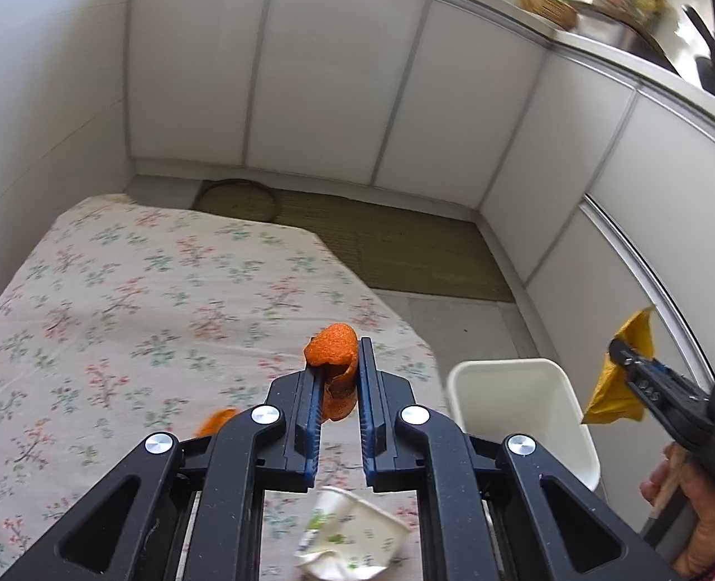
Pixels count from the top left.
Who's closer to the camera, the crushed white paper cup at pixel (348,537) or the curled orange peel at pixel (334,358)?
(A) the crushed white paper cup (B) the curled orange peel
(B) the curled orange peel
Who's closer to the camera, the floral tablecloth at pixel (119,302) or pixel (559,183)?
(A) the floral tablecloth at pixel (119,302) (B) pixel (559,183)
(A) the floral tablecloth at pixel (119,302)
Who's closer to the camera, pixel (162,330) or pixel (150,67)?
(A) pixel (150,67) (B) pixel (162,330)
(B) pixel (162,330)
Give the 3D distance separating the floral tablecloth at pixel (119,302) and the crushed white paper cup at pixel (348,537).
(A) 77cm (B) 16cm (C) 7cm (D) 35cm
(D) 35cm
